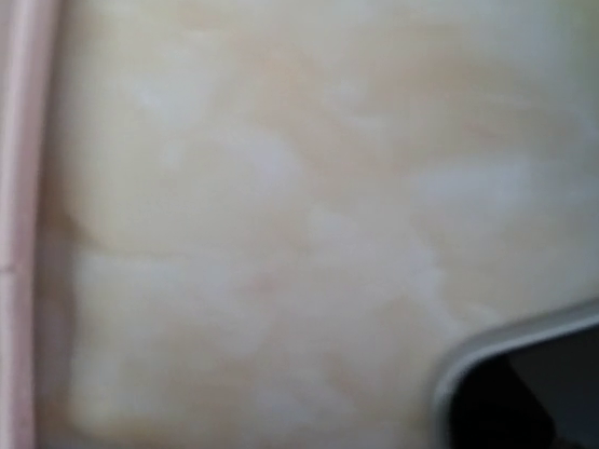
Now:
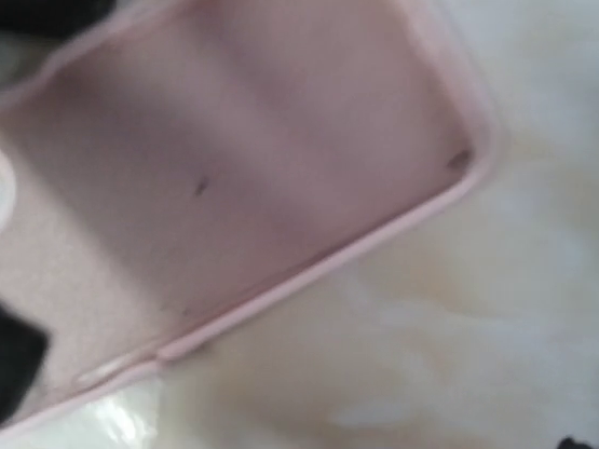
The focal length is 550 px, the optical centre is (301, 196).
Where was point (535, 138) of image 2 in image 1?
[195, 2]
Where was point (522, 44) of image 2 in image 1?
out of view
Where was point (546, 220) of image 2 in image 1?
[212, 117]
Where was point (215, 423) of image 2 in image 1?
out of view
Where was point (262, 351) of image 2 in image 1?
out of view
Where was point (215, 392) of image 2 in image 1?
out of view
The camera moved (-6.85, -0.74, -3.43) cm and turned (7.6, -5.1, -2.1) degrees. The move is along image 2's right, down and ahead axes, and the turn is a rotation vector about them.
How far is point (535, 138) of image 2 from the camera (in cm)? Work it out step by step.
Match in image 1: (195, 2)
Lens distortion: too large to triangulate
Estimated depth ≈ 13.2 cm
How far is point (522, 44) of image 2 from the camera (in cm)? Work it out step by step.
Match in image 1: out of view, so can't triangulate
Estimated depth ≈ 13.4 cm
